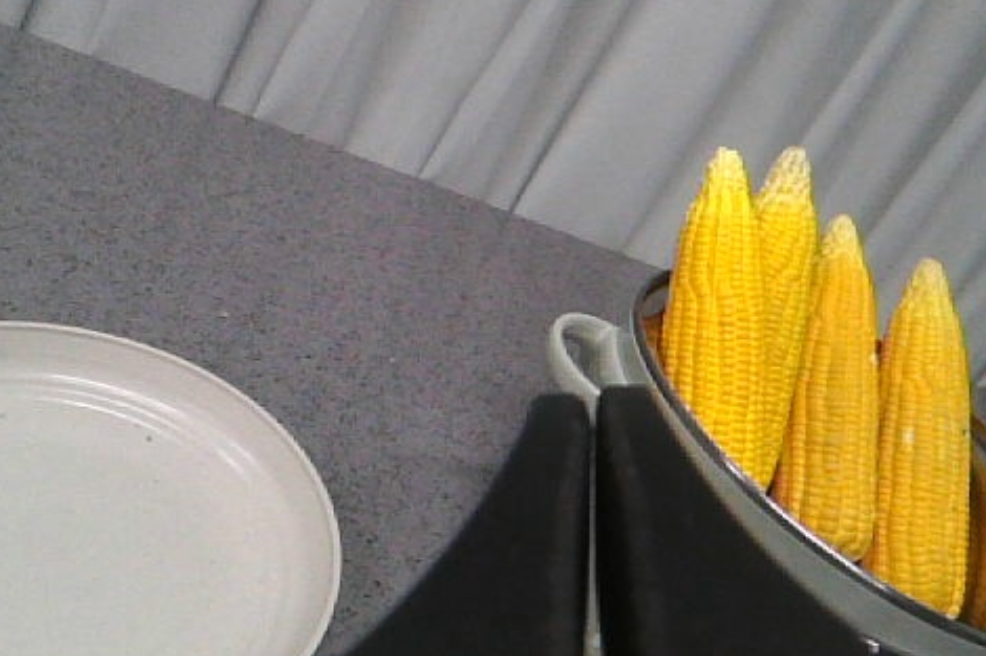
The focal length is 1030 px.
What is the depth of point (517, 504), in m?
0.09
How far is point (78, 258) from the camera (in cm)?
52.2
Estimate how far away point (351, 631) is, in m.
0.41
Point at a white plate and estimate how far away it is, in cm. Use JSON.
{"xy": [143, 554], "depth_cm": 37.8}
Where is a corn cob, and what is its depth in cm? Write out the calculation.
Pixel: (917, 554)
Opposite edges: (879, 433), (969, 440)
Apparent size = sqrt((969 - 879)^2 + (440 - 433)^2) = 90 px
True size: about 4.3 cm
Depth = focal length * true size / apparent size = 1030 * 4.3 / 90 = 49.2 cm
